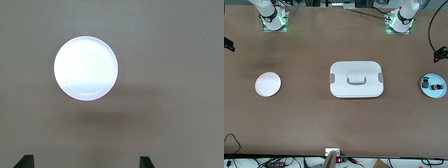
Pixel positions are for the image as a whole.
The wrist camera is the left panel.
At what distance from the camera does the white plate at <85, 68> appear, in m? 0.533 m
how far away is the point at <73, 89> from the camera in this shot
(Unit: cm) 54.1 cm
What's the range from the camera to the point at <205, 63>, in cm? 55.4 cm
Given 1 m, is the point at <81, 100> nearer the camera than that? yep
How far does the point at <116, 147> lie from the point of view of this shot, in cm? 58.9 cm
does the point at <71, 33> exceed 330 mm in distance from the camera yep
